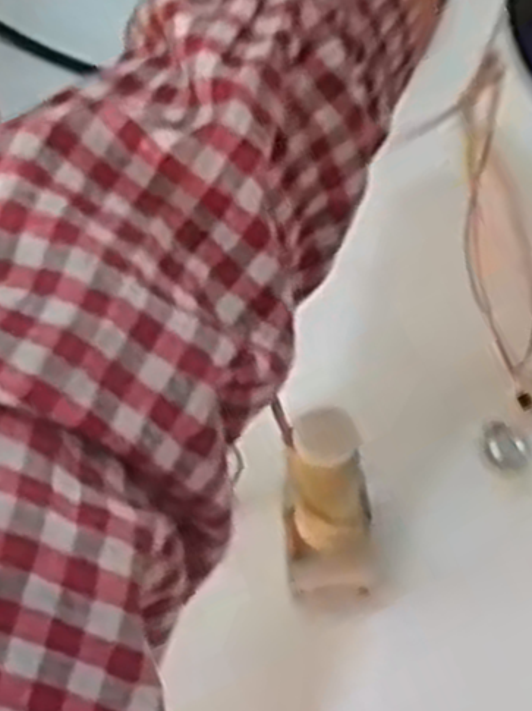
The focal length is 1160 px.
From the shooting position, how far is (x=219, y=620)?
16.96 inches

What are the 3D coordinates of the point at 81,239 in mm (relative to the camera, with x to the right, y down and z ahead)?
(-35, -22, 230)

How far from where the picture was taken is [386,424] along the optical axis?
1.547 feet

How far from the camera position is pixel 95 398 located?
0.219 meters

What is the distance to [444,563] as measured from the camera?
44.1cm

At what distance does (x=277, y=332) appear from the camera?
0.840 feet

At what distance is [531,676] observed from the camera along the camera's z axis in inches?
16.72

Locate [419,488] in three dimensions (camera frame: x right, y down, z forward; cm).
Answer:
(6.1, 5.3, 45.5)

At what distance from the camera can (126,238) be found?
0.238 meters

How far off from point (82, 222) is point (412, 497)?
0.252 metres

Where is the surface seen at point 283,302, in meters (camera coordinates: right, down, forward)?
(0.004, -0.012, 0.256)

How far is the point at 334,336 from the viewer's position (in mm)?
482

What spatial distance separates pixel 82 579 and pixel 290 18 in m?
0.136

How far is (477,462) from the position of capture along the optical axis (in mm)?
458
